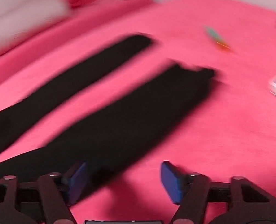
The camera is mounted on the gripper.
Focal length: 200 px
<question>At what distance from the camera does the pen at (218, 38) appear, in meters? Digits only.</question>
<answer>0.304</answer>
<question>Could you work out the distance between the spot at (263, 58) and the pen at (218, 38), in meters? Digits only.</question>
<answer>0.091</answer>
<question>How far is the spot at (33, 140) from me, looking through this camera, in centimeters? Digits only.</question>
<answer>23.1</answer>
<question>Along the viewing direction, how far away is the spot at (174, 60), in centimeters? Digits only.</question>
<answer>28.0</answer>
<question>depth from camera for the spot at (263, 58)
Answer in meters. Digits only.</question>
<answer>0.238</answer>
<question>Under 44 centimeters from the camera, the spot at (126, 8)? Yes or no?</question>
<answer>No.</answer>
